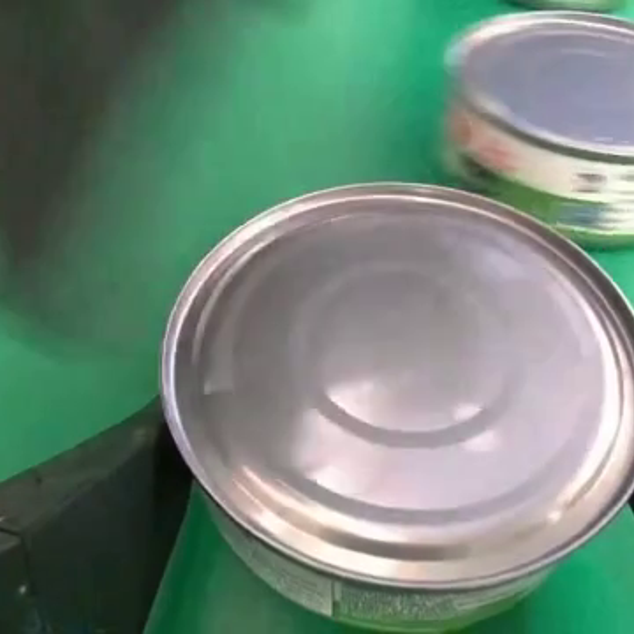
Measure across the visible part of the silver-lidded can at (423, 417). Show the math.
Actual size ≈ 7.8 cm
Opposite edges: (249, 221), (555, 566)
Size in pixels = sqrt((555 - 249)^2 + (566 - 221)^2) = 461 px
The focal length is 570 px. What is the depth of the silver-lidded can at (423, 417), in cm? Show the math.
Depth = focal length * actual size / size in pixels = 570 * 7.8 / 461 = 9.6 cm
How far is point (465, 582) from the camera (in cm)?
7.8
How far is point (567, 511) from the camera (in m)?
0.084
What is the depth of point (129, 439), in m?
0.084
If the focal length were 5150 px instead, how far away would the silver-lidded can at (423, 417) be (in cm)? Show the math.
Depth = focal length * actual size / size in pixels = 5150 * 7.8 / 461 = 87.1 cm
